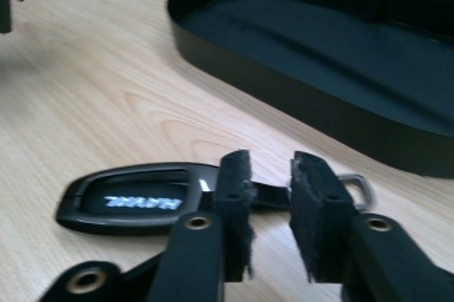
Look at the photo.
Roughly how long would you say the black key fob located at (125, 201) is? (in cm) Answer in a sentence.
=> In the real world, the longest dimension of the black key fob located at (125, 201) is about 7.0 cm.
